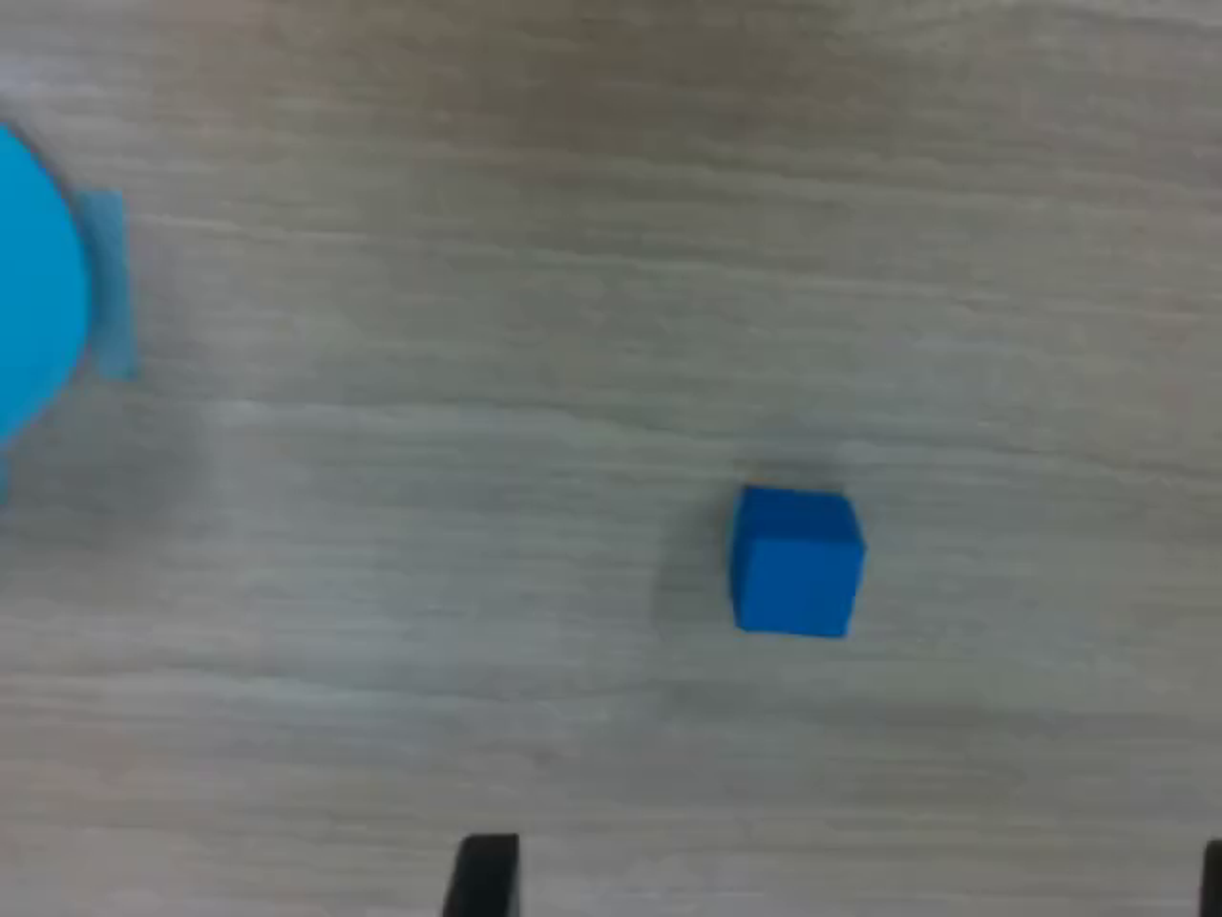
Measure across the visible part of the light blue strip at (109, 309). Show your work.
Real size: about 4.2 cm
Edges: (99, 192), (116, 377)
Size in pixels = sqrt((116 - 99)^2 + (377 - 192)^2) = 186 px
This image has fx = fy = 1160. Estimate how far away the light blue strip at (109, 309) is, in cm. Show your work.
Depth = focal length * real size / size in pixels = 1160 * 4.2 / 186 = 26.2 cm
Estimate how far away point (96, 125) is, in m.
0.245
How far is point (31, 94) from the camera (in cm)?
24.2
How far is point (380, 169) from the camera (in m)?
0.248
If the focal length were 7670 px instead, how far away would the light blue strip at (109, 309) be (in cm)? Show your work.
Depth = focal length * real size / size in pixels = 7670 * 4.2 / 186 = 173.2 cm
